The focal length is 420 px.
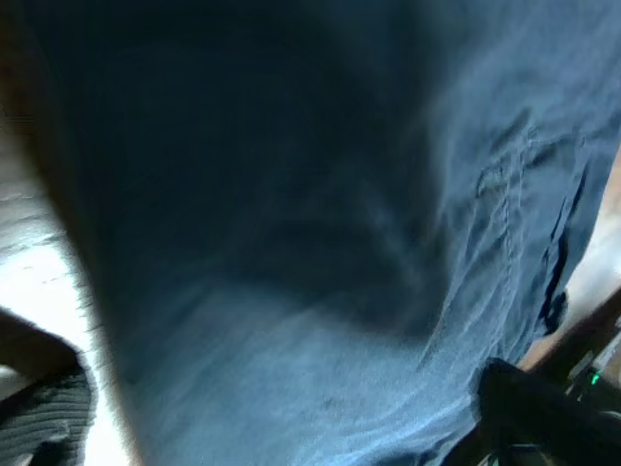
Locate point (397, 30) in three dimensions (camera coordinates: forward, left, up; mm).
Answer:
(113, -23, 54)

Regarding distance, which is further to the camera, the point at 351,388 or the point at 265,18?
the point at 351,388

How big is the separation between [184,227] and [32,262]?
0.031m

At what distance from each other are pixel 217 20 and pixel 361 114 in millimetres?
49

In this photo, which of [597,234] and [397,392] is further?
[597,234]

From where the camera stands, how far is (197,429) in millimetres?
127

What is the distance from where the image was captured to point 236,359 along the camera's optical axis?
124 millimetres

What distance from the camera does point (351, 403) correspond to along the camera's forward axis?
179mm

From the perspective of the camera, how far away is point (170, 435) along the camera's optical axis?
0.121m

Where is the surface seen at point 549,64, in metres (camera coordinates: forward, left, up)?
(0.177, -0.097, 0.069)

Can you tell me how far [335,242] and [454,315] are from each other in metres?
0.106

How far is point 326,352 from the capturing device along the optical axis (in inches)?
6.07

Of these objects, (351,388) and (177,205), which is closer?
(177,205)

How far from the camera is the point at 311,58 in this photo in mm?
99

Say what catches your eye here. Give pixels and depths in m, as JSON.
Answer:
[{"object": "navy cloth", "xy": [320, 194], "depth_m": 0.119}]

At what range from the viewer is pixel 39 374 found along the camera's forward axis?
87 mm

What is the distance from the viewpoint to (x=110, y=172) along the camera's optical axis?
79 mm

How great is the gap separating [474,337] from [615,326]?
0.362m
